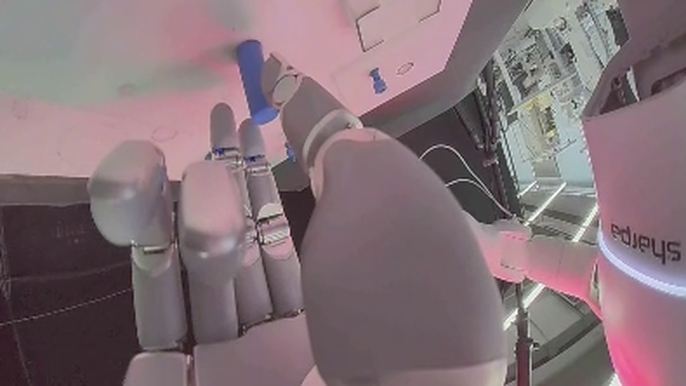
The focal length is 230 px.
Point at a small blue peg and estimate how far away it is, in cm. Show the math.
Pixel: (254, 80)
Edges: (246, 40), (266, 123)
Apparent span = sqrt((266 - 246)^2 + (123 - 40)^2) = 85 px
True span: about 5.0 cm
Distance from the camera = focal length * true span / apparent span = 230 * 5.0 / 85 = 13.5 cm
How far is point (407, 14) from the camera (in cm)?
14.6
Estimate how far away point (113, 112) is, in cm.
13.3
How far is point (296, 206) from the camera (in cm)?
92.5
